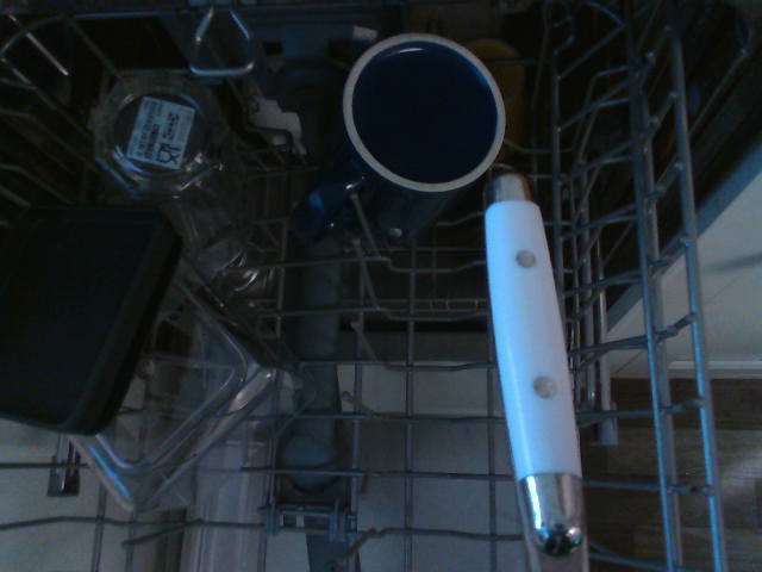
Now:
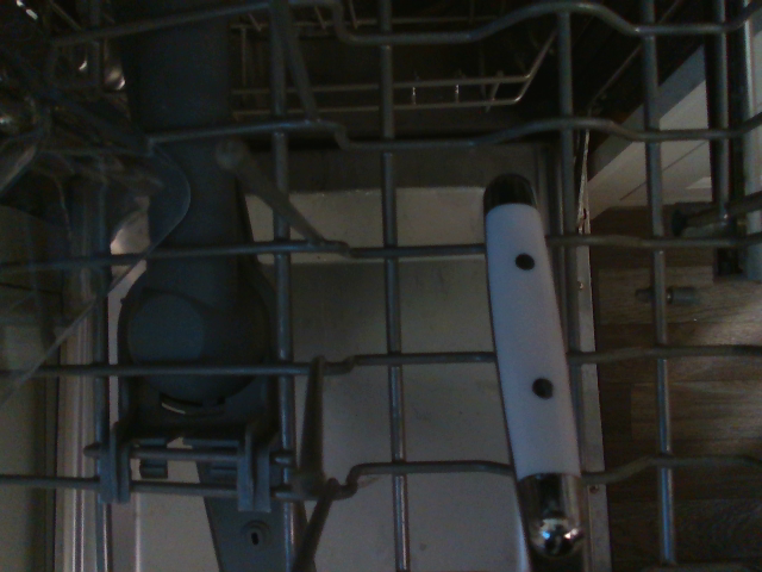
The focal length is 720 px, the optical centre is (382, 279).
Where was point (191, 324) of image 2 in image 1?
[312, 450]
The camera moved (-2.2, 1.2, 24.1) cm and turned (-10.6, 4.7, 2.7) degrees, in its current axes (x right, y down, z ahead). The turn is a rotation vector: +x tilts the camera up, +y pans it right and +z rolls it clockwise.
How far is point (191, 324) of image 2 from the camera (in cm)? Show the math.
Match in image 1: (312, 450)
Lens distortion: small
Corrected for the turn = (312, 450) rotated by (10.6, -4.7, -2.7) degrees = (259, 319)
Disparity in x = 259 − 191 = 68 px
Pixels from centre = 259 − 382 = -123 px
Depth = (focal length × move right − pixels from centre × move ahead) / disparity = (720 × (-2.2) − (-123) × 24.1) / 68 = (-1584 − (-2964.3)) / 68 = 1380.3 / 68 = 20.3 cm
